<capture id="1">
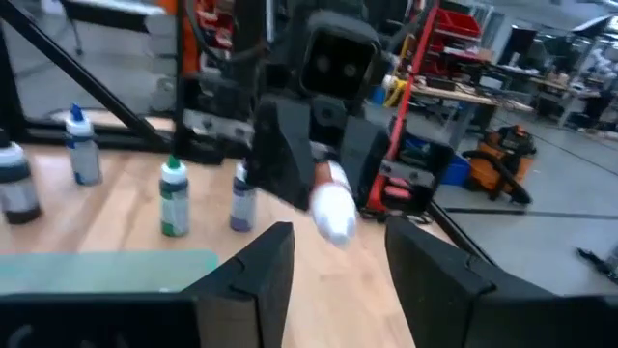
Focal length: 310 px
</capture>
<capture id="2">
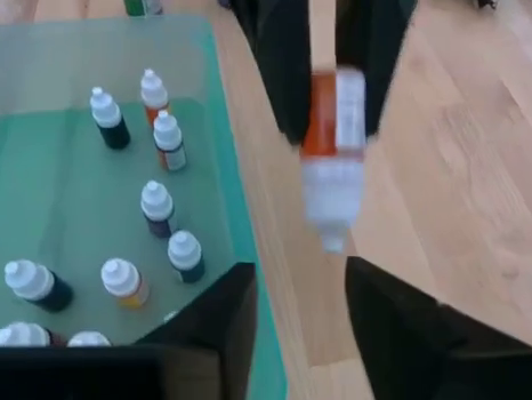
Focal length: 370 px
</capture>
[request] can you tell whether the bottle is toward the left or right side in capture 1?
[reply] left
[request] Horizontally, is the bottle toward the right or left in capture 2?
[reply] left
